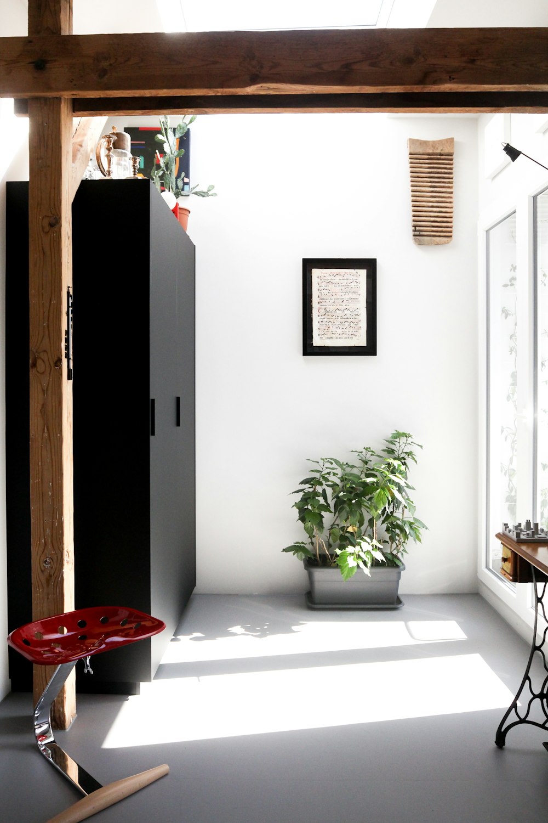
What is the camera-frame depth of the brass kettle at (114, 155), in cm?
283.0
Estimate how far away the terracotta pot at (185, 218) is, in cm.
366.8
